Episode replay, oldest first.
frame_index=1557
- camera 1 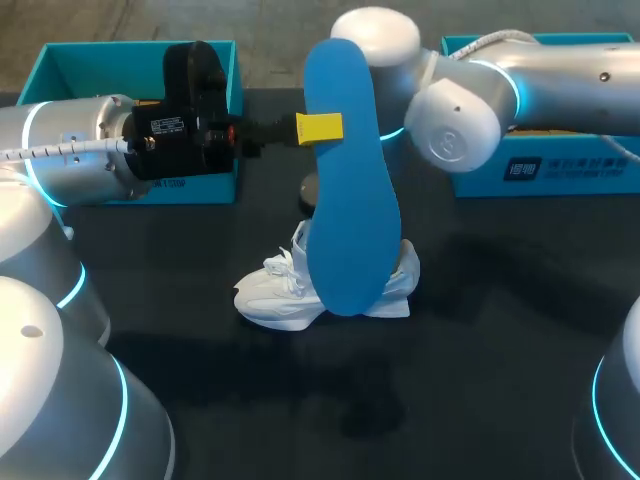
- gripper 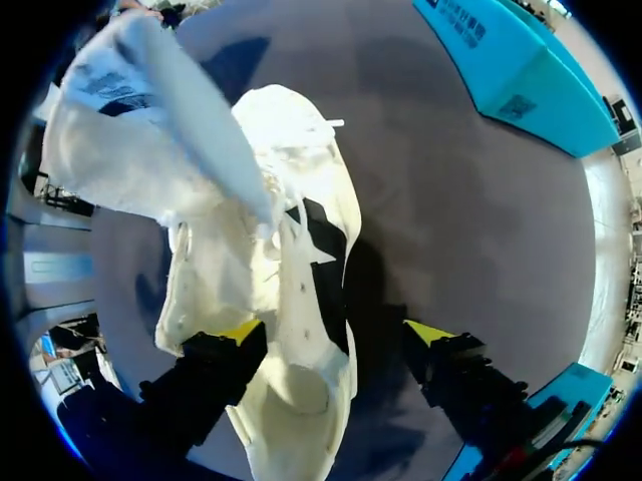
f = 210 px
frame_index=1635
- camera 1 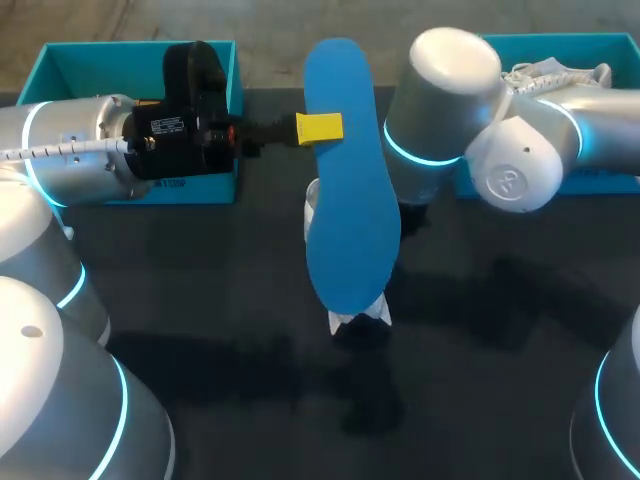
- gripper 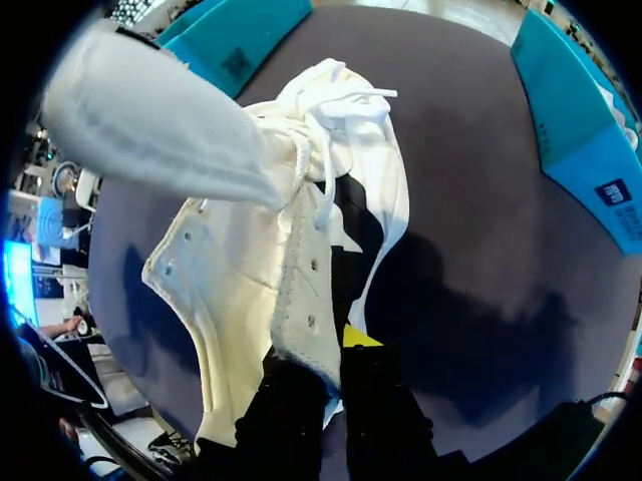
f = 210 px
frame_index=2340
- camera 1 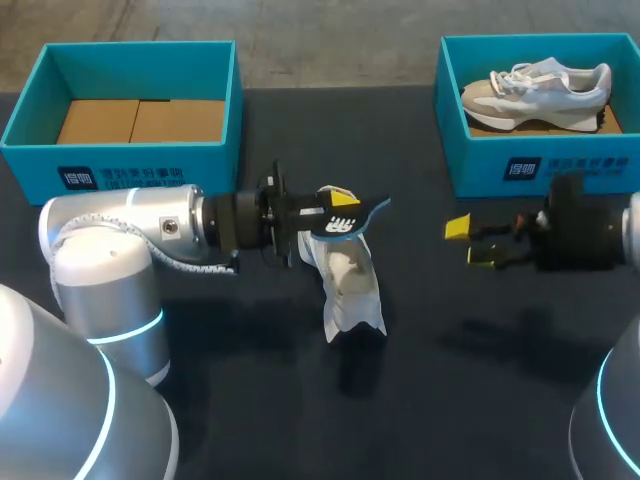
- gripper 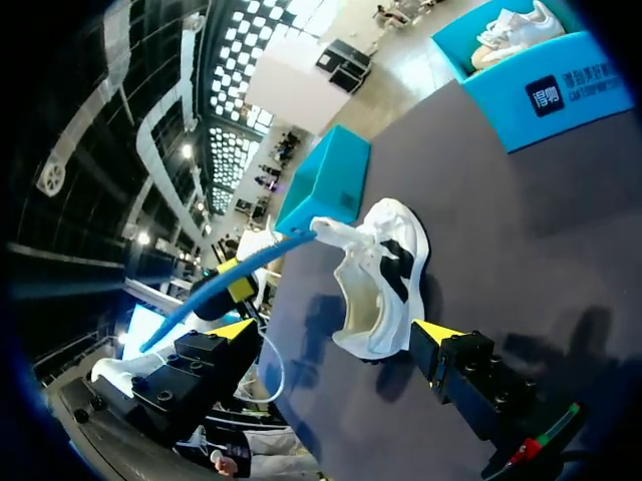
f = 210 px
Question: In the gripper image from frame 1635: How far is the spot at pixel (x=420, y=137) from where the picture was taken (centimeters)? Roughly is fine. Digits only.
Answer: 18

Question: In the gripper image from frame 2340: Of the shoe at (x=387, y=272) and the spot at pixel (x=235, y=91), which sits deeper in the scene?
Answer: spot at pixel (x=235, y=91)

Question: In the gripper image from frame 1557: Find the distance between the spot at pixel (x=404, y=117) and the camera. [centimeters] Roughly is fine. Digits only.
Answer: 18

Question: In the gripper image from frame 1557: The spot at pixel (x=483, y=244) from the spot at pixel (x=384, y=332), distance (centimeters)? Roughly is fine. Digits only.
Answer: 13

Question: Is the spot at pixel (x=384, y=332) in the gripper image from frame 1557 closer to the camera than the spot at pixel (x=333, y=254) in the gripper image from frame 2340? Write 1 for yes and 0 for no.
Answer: 1

